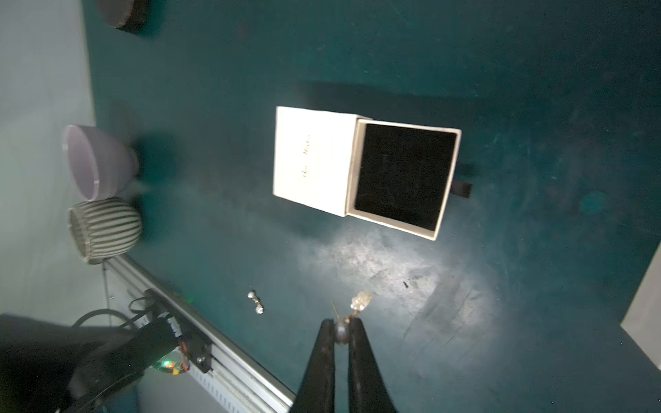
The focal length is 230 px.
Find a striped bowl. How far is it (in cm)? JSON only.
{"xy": [104, 222], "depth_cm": 39.0}
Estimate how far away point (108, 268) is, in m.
0.553
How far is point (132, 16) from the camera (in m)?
0.329
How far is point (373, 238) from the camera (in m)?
0.230
